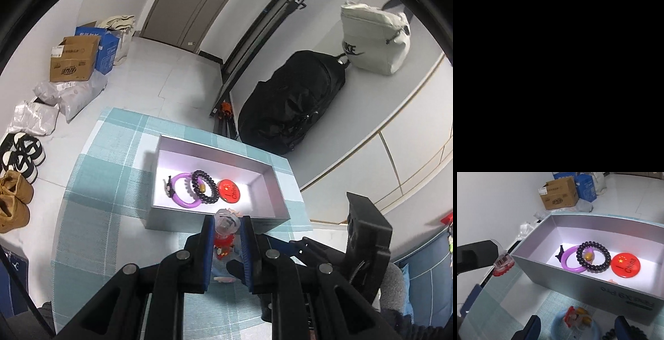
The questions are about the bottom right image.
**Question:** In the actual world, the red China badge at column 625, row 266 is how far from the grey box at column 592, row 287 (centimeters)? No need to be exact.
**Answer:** 8 cm

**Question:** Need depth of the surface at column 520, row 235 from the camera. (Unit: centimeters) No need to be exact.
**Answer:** 106 cm

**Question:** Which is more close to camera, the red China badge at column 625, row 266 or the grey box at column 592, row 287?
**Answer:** the grey box

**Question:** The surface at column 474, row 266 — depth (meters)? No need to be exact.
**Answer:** 0.08 m

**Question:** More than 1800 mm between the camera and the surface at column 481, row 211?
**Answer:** no

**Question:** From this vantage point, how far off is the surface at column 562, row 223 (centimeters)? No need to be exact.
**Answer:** 22 cm

